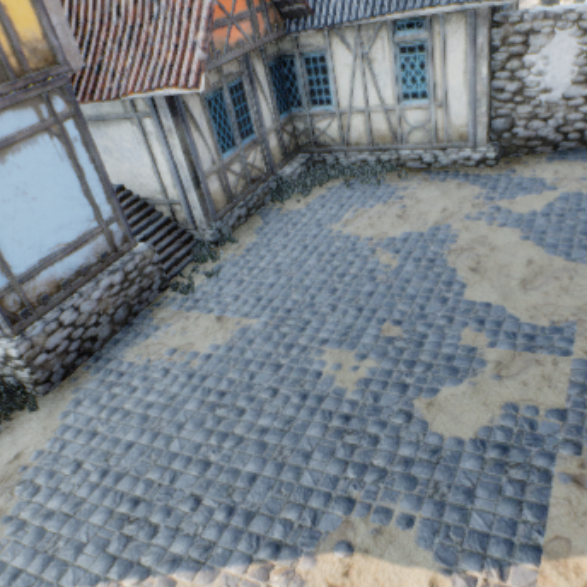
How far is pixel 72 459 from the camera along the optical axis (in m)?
7.47

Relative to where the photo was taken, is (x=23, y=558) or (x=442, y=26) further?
(x=442, y=26)

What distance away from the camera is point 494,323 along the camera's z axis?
8106 millimetres

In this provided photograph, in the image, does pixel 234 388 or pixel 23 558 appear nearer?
pixel 23 558

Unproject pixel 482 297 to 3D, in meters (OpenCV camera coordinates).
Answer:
(3.08, 0.11, 8.73)

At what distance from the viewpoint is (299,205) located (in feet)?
44.4

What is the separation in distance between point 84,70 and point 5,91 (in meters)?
3.30

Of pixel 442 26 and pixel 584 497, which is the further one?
pixel 442 26

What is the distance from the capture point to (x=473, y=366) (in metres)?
7.39

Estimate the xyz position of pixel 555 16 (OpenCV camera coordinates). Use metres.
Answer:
(5.53, -5.73, 11.86)

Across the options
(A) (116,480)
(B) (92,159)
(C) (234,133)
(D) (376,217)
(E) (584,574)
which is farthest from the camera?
(C) (234,133)

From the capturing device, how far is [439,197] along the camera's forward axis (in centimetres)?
1234

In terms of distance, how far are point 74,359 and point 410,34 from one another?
9.91 metres

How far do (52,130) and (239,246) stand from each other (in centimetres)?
432

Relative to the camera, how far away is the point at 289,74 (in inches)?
575

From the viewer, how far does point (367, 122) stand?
14.2m

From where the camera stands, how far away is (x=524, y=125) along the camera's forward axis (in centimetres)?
1307

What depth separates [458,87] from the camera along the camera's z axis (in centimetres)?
1285

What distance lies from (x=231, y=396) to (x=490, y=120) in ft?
31.3

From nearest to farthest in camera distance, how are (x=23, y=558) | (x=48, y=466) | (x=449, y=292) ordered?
(x=23, y=558) < (x=48, y=466) < (x=449, y=292)

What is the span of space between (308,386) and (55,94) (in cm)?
606

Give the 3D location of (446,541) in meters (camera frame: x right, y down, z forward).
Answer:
(1.56, 2.54, 5.23)

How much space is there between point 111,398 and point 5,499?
1.98 m
